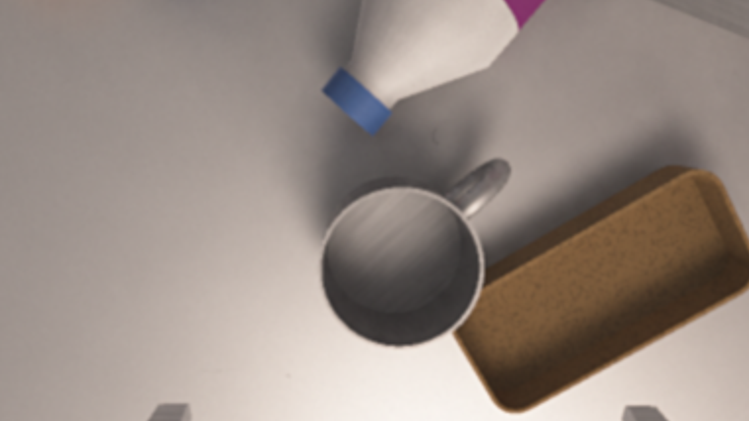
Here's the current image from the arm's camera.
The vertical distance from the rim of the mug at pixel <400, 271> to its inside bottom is 5.1 centimetres.
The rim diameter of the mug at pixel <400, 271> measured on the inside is 6.8 centimetres.
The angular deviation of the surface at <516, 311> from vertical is 90°.
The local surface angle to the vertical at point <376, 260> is 90°.
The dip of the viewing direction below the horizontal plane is 82°.
